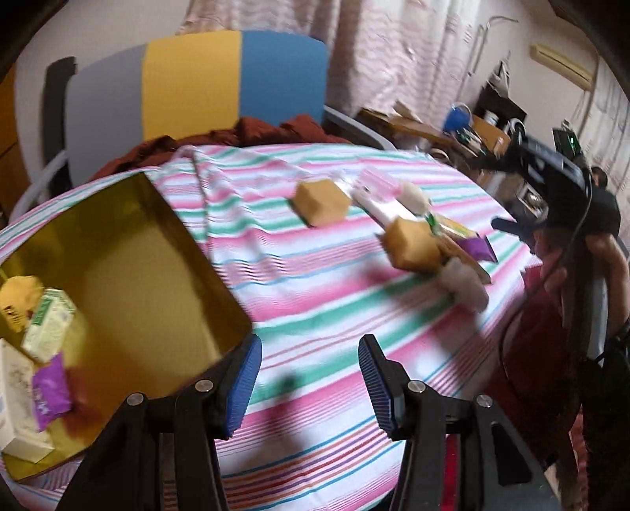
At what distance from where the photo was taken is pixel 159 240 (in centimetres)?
23.4

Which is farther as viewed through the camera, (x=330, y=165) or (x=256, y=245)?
(x=330, y=165)

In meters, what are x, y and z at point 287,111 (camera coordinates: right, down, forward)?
(-0.092, -0.660, 0.822)

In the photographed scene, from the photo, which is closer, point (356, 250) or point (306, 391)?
point (306, 391)

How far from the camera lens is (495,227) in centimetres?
23.5

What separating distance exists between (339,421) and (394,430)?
0.10m

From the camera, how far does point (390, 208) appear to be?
334 millimetres

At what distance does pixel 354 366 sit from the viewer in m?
0.18

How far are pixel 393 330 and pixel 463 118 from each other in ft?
6.79

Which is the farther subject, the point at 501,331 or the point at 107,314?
the point at 501,331

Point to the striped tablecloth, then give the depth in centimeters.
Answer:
[315, 283], 23.4 centimeters

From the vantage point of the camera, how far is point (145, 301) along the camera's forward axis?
18.4 cm

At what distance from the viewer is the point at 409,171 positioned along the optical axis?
49.8cm

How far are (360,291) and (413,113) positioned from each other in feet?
4.34

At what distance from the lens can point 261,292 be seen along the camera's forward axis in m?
0.21

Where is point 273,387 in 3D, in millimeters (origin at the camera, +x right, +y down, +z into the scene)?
(-26, 82, 159)

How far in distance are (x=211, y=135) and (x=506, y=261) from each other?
928mm

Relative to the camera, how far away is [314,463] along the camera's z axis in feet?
0.41
